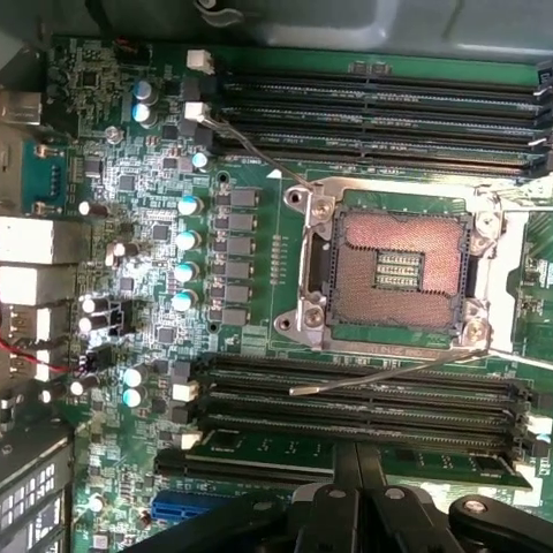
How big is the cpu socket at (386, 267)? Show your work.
Real size ≈ 8.7 cm
Opposite edges: (301, 261), (507, 276)
Apparent size = √((507 − 301)² + (276 − 261)²) = 207 px
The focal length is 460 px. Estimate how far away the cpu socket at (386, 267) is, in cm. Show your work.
Depth = focal length × real size / apparent size = 460 × 8.7 / 207 = 19.3 cm
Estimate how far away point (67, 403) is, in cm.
21.1
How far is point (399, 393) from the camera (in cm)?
20.2
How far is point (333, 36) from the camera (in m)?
0.186
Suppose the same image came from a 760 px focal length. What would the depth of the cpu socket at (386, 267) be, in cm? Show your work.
Depth = focal length × real size / apparent size = 760 × 8.7 / 207 = 31.9 cm
